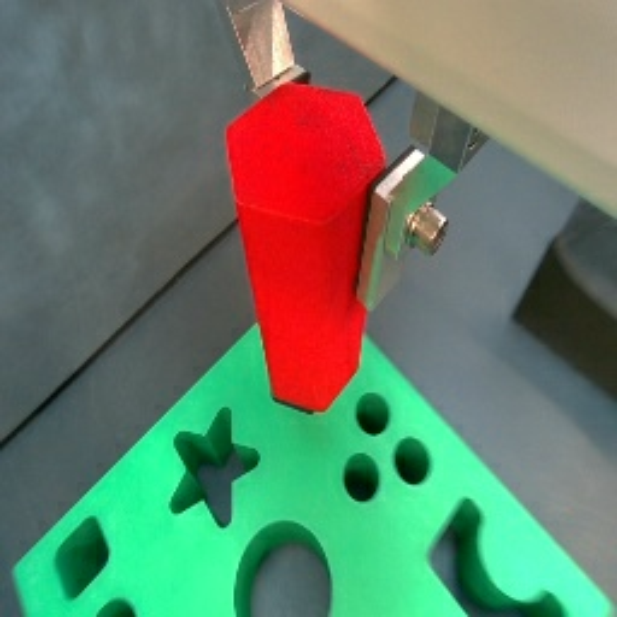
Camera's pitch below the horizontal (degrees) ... 54
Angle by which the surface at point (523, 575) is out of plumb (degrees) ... 90
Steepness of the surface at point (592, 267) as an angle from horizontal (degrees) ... 23
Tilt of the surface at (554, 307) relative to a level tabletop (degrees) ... 89
